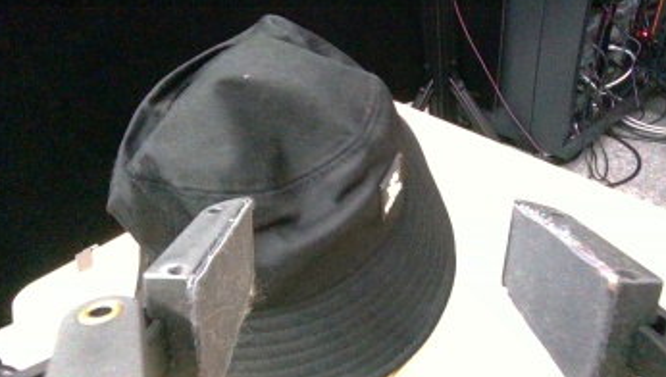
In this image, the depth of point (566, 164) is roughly 1468 millimeters.
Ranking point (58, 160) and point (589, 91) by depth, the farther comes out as point (589, 91).
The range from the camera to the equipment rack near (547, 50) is 1257 millimeters.
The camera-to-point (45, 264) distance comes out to 1110 millimeters.
